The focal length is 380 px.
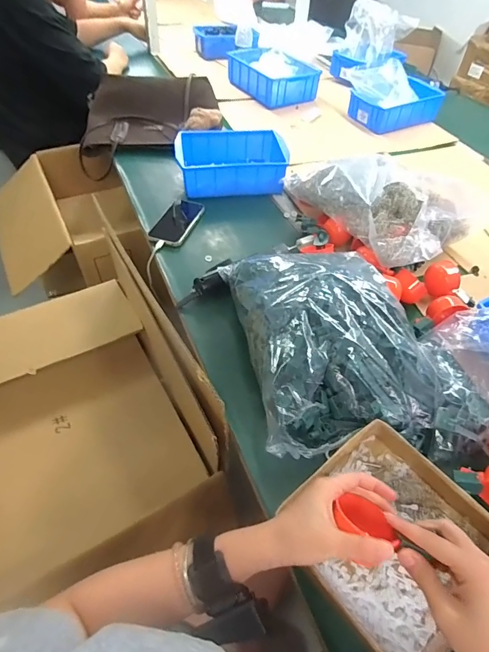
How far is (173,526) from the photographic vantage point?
0.526 meters

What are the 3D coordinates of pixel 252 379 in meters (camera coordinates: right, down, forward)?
(0.013, 0.083, 0.576)

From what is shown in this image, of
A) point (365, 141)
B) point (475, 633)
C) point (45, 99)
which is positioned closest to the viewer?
point (475, 633)

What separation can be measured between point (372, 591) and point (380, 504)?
0.099m

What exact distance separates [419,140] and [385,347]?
879 millimetres

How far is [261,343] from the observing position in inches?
20.62

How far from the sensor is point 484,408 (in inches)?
21.03

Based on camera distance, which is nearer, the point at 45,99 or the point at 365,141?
the point at 365,141

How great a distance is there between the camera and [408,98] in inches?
47.72

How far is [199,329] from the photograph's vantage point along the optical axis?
644 mm

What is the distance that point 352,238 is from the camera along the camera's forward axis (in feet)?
2.461

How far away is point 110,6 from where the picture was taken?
1732mm

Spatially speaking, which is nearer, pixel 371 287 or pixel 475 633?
pixel 475 633

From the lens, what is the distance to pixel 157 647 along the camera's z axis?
24.8cm

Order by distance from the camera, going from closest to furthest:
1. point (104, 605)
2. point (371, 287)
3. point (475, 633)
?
1. point (475, 633)
2. point (104, 605)
3. point (371, 287)

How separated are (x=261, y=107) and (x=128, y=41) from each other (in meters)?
0.925

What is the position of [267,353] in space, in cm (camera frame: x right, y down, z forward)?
(3.1, 3.7, 50.5)

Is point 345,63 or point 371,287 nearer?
point 371,287

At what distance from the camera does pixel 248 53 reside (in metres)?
1.360

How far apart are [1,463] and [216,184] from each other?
678 mm

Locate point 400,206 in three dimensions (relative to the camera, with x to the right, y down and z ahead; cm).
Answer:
(30.5, -23.4, 74.1)

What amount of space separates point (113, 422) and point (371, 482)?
0.473 m

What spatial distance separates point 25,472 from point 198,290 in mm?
415
